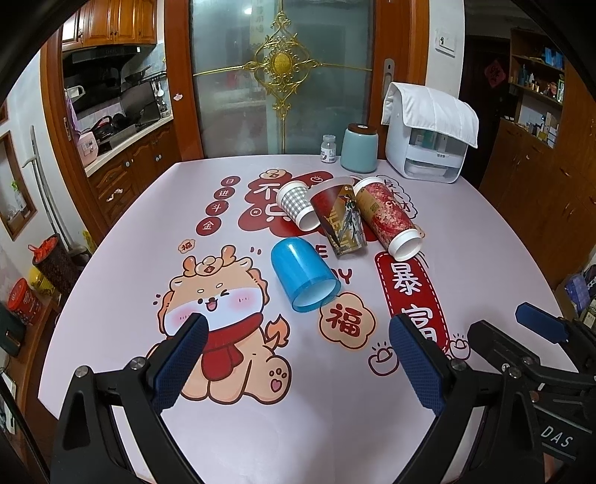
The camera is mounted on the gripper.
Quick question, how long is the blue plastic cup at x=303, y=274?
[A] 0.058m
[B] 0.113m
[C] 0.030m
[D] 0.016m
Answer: B
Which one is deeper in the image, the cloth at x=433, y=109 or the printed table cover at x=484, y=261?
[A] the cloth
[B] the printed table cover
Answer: A
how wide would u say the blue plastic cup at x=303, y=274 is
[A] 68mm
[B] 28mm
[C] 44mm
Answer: A
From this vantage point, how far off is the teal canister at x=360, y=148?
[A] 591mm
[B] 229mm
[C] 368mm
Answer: A
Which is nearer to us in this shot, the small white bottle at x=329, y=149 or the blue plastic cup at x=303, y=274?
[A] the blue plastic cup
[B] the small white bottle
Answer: A
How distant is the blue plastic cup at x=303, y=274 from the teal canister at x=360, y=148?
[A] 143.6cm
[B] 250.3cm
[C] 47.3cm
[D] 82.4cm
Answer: C
